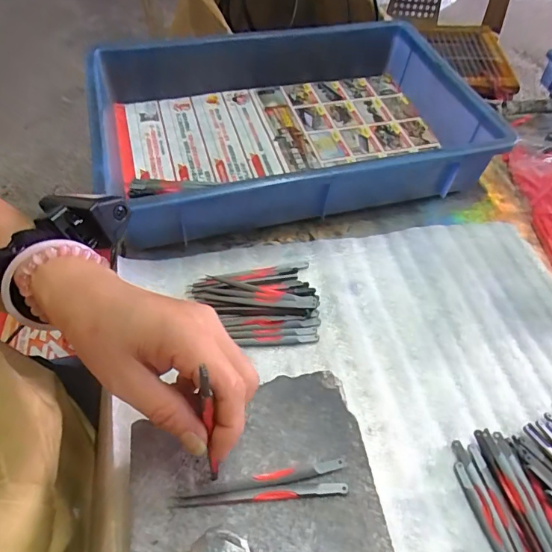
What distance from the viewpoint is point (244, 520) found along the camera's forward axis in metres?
0.270

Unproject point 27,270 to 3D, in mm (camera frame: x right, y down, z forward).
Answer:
(-153, -3, 276)

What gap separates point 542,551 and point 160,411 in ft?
0.910

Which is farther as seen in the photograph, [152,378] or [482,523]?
[482,523]

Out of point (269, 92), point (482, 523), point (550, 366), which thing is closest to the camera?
point (482, 523)

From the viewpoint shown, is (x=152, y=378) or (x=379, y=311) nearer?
(x=152, y=378)

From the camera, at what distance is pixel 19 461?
28.1 centimetres

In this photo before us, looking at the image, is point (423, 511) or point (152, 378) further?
point (423, 511)

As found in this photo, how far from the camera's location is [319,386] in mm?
322

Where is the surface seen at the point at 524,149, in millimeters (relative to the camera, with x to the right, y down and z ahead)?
(318, -162, 574)

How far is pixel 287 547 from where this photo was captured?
0.858 ft

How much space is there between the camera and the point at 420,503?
0.329m

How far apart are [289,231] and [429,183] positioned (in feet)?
0.543

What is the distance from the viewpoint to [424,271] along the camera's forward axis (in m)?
0.455

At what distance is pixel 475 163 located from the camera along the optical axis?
0.484 metres

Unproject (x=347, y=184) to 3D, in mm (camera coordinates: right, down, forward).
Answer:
(73, -94, 456)

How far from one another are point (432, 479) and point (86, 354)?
26.6 centimetres

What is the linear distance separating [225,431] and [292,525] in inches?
3.15

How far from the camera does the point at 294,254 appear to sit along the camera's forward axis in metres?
0.468

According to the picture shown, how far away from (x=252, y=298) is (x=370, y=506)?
0.656 feet

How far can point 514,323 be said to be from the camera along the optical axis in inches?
16.81

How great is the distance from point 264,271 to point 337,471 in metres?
0.213

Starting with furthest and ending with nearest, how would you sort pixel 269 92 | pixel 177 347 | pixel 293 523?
1. pixel 269 92
2. pixel 293 523
3. pixel 177 347
